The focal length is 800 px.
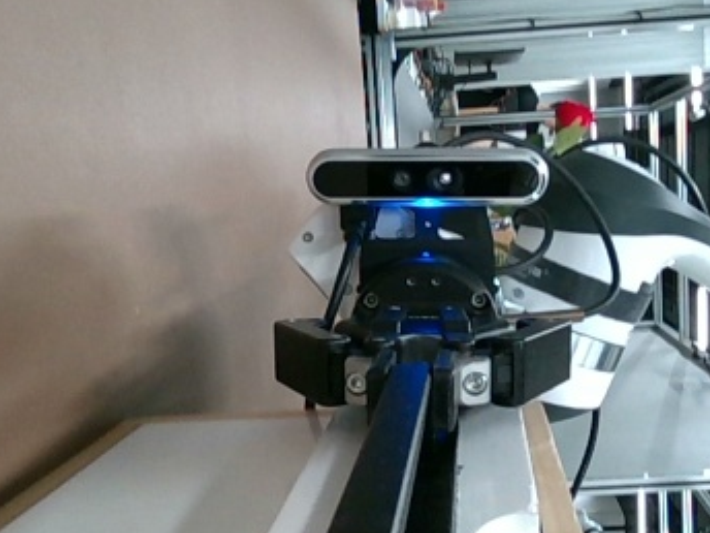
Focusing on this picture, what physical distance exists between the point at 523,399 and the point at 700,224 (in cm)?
27.6

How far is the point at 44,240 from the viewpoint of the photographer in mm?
350

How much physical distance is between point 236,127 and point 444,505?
472 mm

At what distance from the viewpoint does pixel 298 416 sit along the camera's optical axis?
0.40m

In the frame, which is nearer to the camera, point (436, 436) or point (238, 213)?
point (436, 436)

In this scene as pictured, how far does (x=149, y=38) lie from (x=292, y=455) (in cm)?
27.1

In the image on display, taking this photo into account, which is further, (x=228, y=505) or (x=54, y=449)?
(x=54, y=449)

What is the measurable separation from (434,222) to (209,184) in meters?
0.27

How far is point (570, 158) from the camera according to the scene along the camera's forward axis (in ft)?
1.73

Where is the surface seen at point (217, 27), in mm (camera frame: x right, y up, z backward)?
(-100, 175, -604)

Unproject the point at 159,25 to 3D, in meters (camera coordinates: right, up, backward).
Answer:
(-0.116, 0.144, -0.493)

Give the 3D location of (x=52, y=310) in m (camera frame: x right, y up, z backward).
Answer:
(-0.130, -0.019, -0.352)

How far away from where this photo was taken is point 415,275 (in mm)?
320

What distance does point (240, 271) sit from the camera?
2.053 ft

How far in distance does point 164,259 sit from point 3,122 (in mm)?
164

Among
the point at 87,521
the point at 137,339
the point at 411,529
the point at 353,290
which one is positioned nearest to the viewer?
the point at 411,529

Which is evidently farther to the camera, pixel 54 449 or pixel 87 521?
pixel 54 449

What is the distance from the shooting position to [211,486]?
0.31 m

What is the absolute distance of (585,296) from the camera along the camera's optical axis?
49.8 cm

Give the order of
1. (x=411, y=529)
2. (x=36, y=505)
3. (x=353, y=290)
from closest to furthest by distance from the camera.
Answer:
(x=411, y=529)
(x=36, y=505)
(x=353, y=290)

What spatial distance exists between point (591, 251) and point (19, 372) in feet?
1.09

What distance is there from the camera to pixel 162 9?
0.50 metres

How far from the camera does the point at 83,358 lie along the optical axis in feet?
1.23
